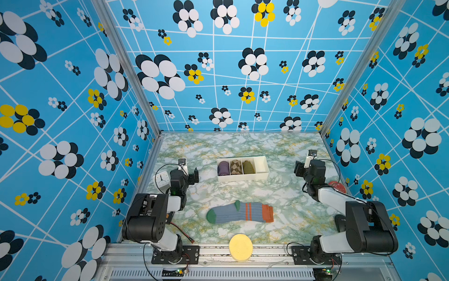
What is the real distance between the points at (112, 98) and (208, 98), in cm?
50.0
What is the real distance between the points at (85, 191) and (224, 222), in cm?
59.1
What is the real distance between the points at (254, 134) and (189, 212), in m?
0.668
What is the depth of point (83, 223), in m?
0.649
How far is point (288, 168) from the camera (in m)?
1.038
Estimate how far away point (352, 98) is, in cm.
96.6
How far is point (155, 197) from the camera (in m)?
0.528
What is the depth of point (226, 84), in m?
0.993
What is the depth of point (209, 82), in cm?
98.8
